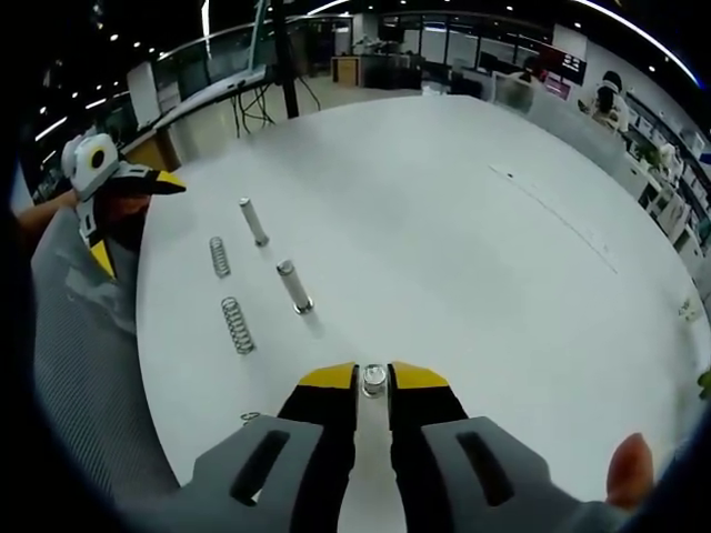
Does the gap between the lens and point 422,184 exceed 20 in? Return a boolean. False
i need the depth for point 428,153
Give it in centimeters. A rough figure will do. 37 cm
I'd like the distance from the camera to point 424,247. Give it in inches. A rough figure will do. 9 in
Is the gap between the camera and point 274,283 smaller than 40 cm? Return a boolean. True
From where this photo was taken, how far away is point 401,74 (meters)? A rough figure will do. 2.98 m
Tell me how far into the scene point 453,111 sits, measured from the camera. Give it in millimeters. 573 mm
